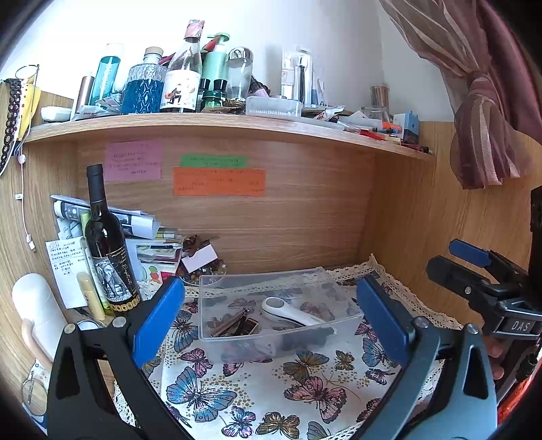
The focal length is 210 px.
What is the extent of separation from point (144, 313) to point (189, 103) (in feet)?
0.813

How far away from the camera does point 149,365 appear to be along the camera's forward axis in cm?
21.7

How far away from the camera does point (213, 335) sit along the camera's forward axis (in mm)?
293

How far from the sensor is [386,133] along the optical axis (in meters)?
0.288

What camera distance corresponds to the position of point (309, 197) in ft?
1.697

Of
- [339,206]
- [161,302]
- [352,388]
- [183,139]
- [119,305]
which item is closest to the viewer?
[161,302]

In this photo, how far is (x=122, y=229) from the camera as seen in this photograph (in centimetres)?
27.5

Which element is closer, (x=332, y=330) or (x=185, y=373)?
(x=185, y=373)

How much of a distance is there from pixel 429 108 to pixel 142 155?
68.9 centimetres

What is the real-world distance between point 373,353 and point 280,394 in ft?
0.595

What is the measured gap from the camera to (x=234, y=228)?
487mm

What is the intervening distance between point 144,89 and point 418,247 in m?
0.592

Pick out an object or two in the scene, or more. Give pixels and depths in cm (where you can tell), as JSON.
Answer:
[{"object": "shelf", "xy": [217, 125], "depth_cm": 21.3}, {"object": "clear plastic bin", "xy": [318, 335]}, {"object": "dark wine bottle", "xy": [108, 250], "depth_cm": 23.6}, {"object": "butterfly-print cloth", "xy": [271, 389], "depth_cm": 22.1}, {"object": "curtain", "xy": [481, 102]}]

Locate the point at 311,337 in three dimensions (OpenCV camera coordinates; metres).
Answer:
(0.062, 0.181, 0.276)

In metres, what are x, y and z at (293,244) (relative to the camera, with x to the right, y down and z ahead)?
(0.060, 0.069, 0.547)

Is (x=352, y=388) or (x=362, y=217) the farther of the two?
(x=362, y=217)

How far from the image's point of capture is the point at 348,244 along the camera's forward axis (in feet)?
1.971

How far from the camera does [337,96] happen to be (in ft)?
1.522
